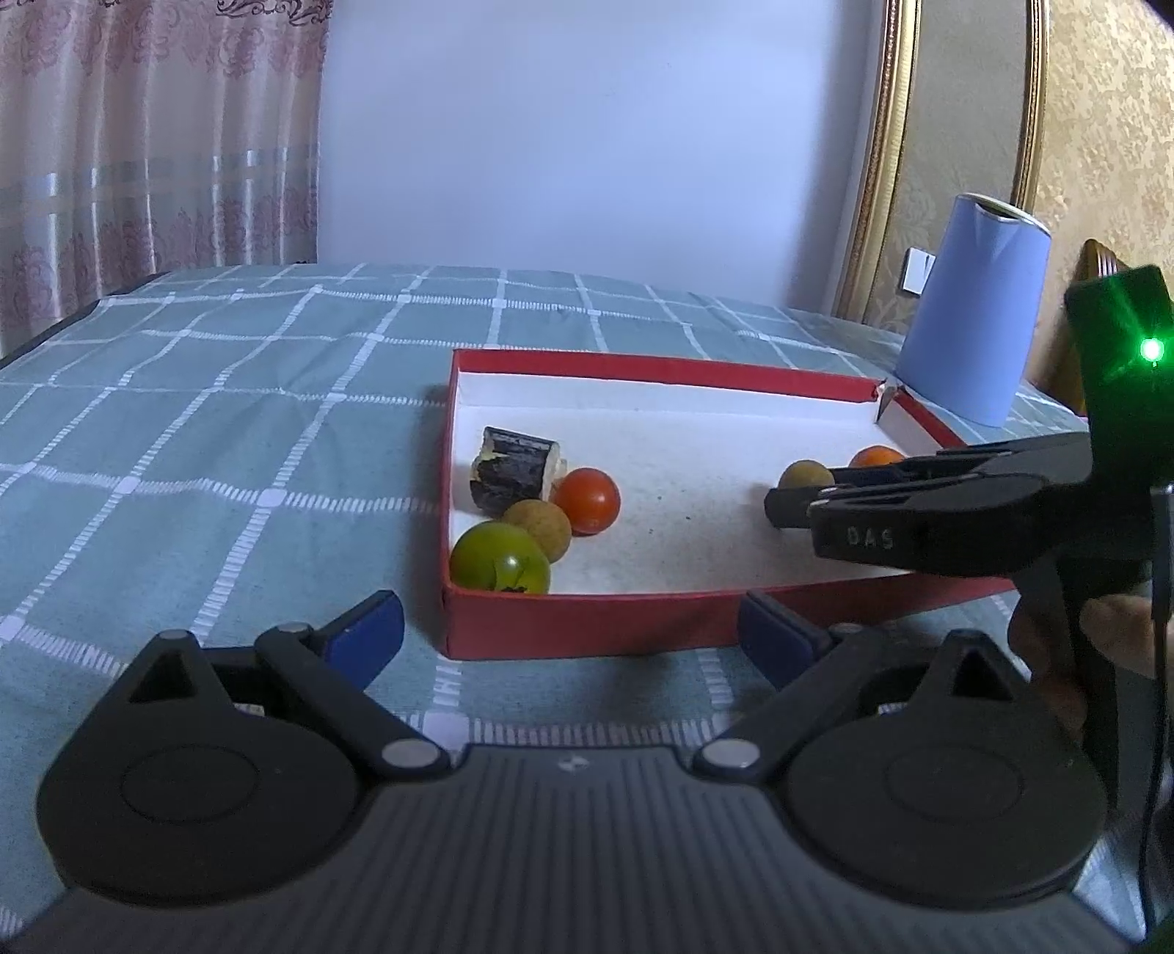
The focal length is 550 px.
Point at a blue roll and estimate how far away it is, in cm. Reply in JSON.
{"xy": [973, 309], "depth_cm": 42.4}
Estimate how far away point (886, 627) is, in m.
0.196
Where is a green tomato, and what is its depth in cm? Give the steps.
Position in the image: (500, 562)
Opposite edges: (451, 553), (548, 560)
Apparent size = sqrt((548 - 451)^2 + (560 - 553)^2) = 97 px
Physical size ≈ 3.1 cm
Depth = focal length * physical size / apparent size = 550 * 3.1 / 97 = 17.6 cm
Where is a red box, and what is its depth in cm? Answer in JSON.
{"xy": [588, 628], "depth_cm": 16.2}
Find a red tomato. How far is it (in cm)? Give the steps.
Position in the image: (588, 500)
Opposite edges: (570, 472), (607, 528)
Apparent size = sqrt((607 - 570)^2 + (528 - 472)^2) = 67 px
Physical size ≈ 2.7 cm
Depth = focal length * physical size / apparent size = 550 * 2.7 / 67 = 22.2 cm
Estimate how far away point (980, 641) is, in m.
0.074
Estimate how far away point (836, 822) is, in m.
0.044
